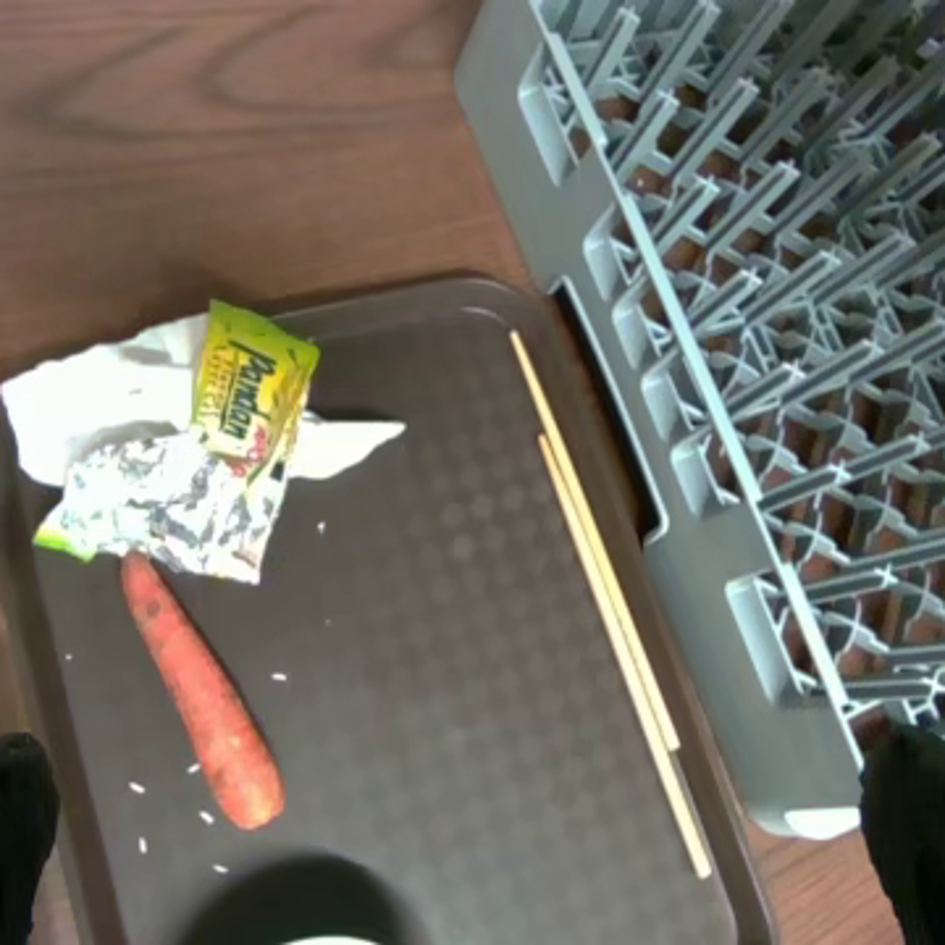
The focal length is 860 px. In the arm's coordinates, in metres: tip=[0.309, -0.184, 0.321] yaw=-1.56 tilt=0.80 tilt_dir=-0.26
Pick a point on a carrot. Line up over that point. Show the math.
Carrot: at (234, 757)
Going straight down, the gripper lands at: (272, 752)
Gap right in the image ≈ -0.016 m
Gap up in the image ≈ -0.002 m
Image right, in the arm's axes = (cos(yaw), sin(yaw)) = (cos(-1.56), sin(-1.56)) = (0.011, -1.000)
Image up, in the arm's axes = (-sin(yaw), cos(yaw)) = (1.000, 0.011)
Move = gap right · image right + gap up · image up = -0.016 · (0.011, -1.000) + (-0.002) · (1.000, 0.011) = (-0.002, 0.016) m
Goal = tip + move = (0.309, -0.184) + (-0.002, 0.016) = (0.307, -0.168) m
Length of the move = √((-0.002)² + 0.016²) = 0.016 m
Lined up before the move (within 0.02 m)? 0.016 < 0.02, so yes
